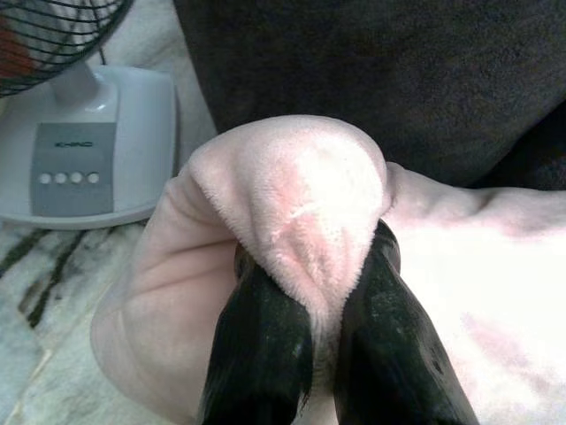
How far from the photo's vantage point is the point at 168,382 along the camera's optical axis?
11.5 cm

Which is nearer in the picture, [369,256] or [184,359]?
[369,256]

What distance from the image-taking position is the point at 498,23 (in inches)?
5.90

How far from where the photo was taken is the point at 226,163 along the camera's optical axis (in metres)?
0.08

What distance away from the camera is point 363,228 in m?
0.07

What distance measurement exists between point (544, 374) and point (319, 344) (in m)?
0.08

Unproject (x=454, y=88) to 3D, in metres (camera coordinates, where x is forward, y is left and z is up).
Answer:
(0.179, -0.085, 0.061)

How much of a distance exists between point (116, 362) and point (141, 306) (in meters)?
0.03

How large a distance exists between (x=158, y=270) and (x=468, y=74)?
0.540 ft

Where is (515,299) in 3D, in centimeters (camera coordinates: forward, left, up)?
(10.9, -7.1, -2.8)

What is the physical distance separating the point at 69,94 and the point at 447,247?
0.51 metres

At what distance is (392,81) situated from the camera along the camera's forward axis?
0.581ft

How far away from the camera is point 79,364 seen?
43.7 centimetres

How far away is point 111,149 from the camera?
19.10 inches

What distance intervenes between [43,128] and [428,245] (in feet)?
1.73

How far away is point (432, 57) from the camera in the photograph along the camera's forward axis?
0.17 metres

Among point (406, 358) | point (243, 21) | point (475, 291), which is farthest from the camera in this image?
point (243, 21)

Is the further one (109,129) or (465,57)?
(109,129)

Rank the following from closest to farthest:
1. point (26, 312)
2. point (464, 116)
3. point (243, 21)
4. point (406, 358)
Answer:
point (406, 358), point (243, 21), point (464, 116), point (26, 312)

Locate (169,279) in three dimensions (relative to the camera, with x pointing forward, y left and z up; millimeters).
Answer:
(117, 38, -23)

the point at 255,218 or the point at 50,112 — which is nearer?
the point at 255,218

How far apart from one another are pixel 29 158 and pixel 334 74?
0.45 m

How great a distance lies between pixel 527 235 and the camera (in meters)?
0.12
